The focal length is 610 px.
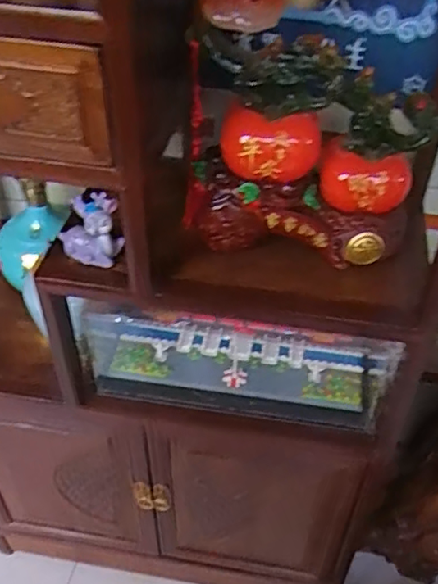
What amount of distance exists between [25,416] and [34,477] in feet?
0.605

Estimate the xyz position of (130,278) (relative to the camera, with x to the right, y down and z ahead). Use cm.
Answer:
(-9.6, -1.4, 66.8)

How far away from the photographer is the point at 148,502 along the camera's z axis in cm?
101.7

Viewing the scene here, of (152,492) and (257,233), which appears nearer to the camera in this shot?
(257,233)

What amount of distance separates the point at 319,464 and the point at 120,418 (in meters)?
0.300

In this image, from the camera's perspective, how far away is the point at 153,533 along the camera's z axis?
111.2 cm

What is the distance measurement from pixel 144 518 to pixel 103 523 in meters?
0.097

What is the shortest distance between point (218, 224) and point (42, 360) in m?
0.399

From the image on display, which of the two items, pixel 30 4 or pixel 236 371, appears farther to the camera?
pixel 236 371

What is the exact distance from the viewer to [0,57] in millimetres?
531

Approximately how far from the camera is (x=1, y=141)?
578mm

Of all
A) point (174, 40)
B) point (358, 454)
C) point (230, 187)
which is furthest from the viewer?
point (358, 454)

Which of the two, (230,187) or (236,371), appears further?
(236,371)

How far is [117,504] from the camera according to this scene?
3.456 ft

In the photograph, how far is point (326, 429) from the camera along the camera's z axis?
839 mm

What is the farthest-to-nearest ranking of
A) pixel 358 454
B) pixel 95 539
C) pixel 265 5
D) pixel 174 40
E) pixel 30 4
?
pixel 95 539
pixel 358 454
pixel 174 40
pixel 265 5
pixel 30 4

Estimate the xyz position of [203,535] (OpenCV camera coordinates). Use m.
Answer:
(-0.029, 0.445, 1.097)

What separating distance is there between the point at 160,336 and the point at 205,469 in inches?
8.41

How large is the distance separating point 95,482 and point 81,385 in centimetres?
22.8

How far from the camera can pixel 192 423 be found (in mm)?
866

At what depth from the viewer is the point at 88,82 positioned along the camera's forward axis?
20.51 inches

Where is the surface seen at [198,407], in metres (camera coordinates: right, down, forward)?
(-0.030, 0.166, 0.865)

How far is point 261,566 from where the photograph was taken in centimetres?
113.2
